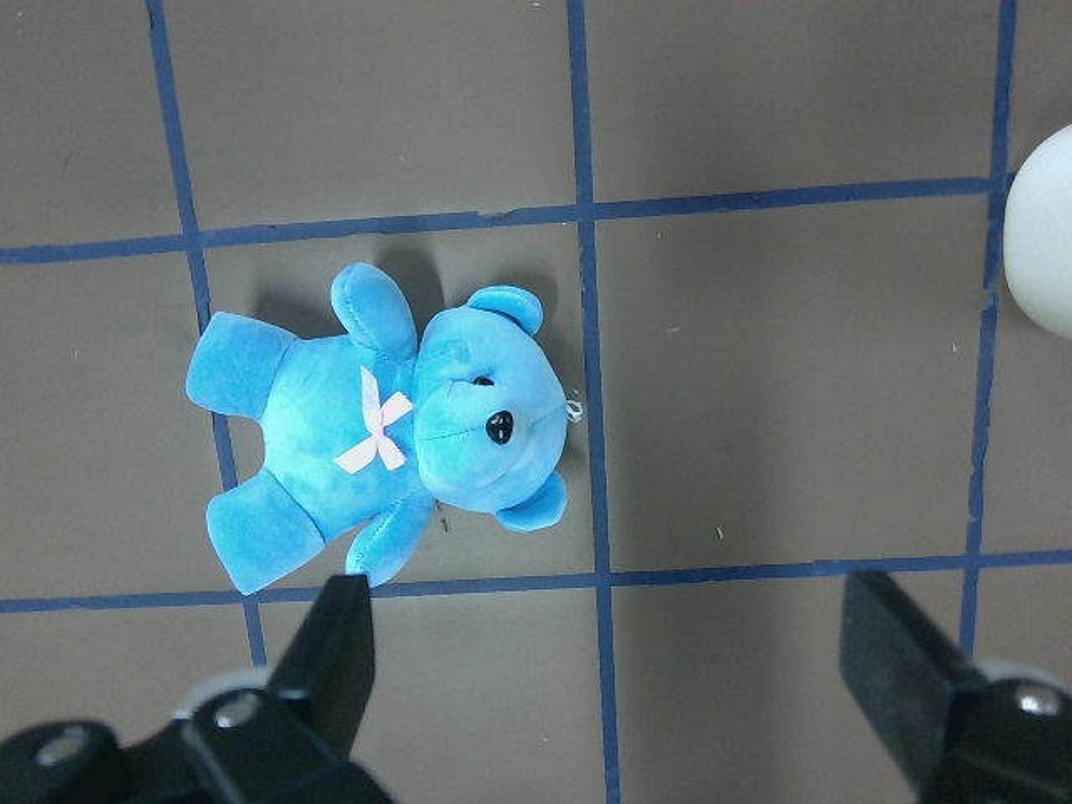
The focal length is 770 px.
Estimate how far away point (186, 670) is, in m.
0.517
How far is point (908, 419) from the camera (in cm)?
47.3
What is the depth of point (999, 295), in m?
0.459
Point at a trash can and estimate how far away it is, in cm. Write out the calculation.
Pixel: (1047, 235)
Endpoints: (1036, 148), (1036, 322)
Size in the image = 322 - 148 = 174 px
Physical size ≈ 9.8 cm
Depth = focal length × physical size / size in the image = 770 × 9.8 / 174 = 43.4 cm
